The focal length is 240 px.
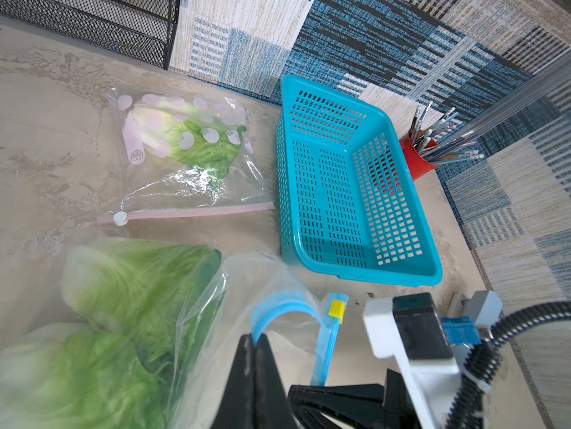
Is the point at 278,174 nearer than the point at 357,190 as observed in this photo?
Yes

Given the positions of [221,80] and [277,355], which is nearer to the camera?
[277,355]

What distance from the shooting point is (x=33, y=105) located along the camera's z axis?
0.305 m

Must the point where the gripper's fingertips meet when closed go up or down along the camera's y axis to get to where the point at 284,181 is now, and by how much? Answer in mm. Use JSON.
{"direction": "up", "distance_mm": 101}

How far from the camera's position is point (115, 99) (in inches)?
14.56

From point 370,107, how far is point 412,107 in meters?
0.206

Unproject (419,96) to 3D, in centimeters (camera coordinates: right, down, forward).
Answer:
(32.6, -27.4, 63.4)

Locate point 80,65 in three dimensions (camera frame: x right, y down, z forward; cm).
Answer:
(-35.6, -24.3, 36.7)

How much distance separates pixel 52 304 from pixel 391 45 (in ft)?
2.269

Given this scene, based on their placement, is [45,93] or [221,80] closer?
[45,93]

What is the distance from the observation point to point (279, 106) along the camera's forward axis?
574 millimetres

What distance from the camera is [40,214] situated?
263mm

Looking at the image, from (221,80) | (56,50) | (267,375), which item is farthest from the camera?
(221,80)

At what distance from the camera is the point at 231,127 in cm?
36.4

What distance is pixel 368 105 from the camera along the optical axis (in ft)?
1.723

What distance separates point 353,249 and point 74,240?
0.446 metres

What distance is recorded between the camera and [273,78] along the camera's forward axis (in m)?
0.539

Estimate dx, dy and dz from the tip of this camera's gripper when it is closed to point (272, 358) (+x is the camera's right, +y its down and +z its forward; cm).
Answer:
(0.8, -0.3, -1.5)

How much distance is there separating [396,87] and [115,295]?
0.679 metres

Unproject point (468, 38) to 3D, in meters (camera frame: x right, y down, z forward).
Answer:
(0.363, -0.331, 0.526)

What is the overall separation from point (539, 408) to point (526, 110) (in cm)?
58.7

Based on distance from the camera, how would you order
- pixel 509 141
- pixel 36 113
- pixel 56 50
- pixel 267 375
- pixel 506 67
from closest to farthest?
1. pixel 267 375
2. pixel 36 113
3. pixel 56 50
4. pixel 506 67
5. pixel 509 141

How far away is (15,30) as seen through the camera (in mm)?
335

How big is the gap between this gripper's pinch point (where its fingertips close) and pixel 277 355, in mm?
278

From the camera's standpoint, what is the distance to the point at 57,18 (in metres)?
0.352

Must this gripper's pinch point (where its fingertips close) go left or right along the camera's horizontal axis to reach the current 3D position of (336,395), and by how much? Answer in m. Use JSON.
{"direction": "right", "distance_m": 0.054}
